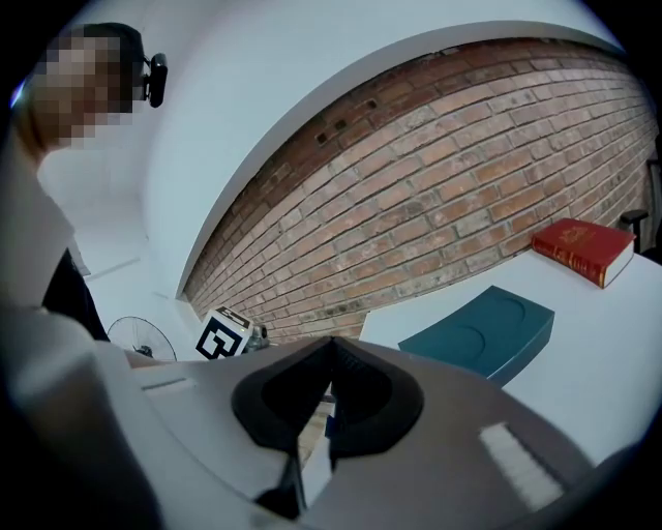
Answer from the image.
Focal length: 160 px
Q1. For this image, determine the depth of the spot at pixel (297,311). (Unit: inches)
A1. 28.9 inches

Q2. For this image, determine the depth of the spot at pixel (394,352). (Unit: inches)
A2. 3.2 inches

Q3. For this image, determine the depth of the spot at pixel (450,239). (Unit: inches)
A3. 15.8 inches

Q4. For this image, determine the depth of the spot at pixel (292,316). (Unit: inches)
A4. 30.1 inches

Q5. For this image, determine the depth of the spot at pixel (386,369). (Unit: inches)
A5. 2.5 inches

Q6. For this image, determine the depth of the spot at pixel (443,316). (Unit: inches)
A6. 13.7 inches

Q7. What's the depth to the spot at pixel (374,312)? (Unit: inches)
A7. 21.9 inches

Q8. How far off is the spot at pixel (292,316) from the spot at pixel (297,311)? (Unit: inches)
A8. 2.4 inches

